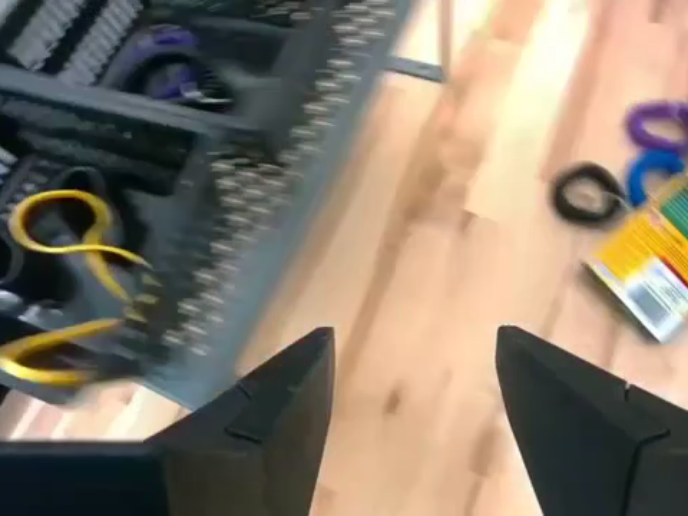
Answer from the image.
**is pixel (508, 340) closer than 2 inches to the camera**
No

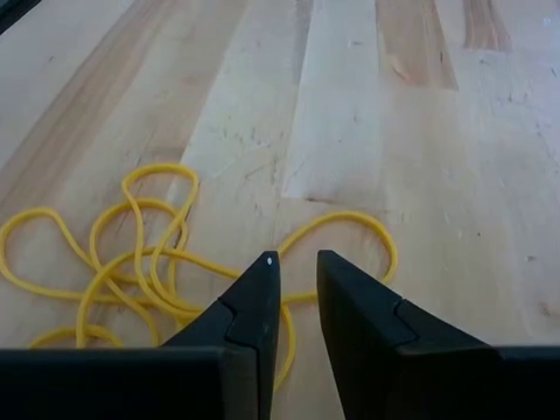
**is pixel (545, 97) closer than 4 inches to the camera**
No

